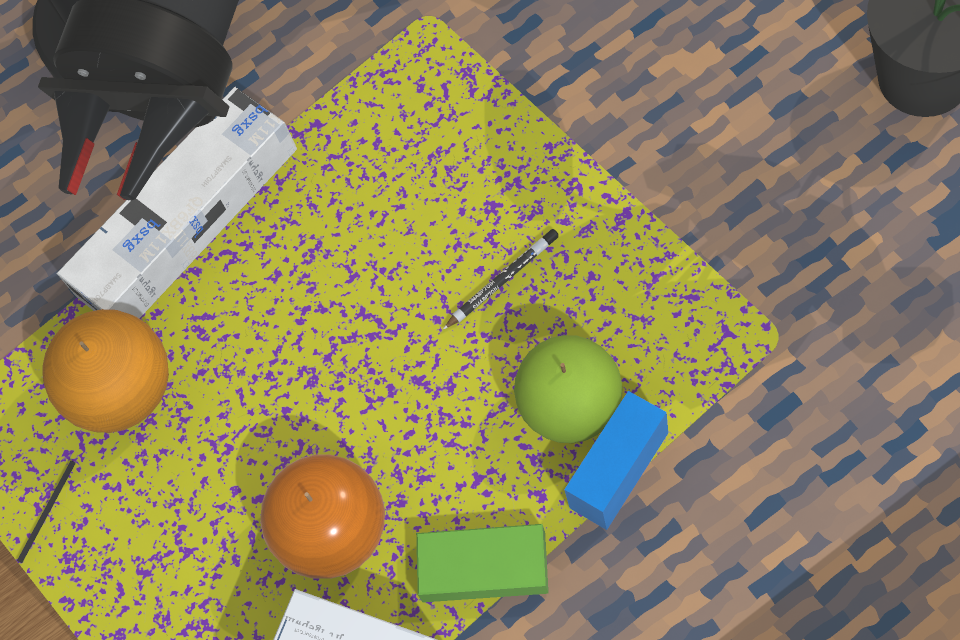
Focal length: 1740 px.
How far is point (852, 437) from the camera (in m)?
1.064
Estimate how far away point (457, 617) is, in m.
1.050
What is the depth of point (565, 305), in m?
1.122
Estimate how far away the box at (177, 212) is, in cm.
115.1
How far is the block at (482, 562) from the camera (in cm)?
105.2
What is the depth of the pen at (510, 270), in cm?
114.4
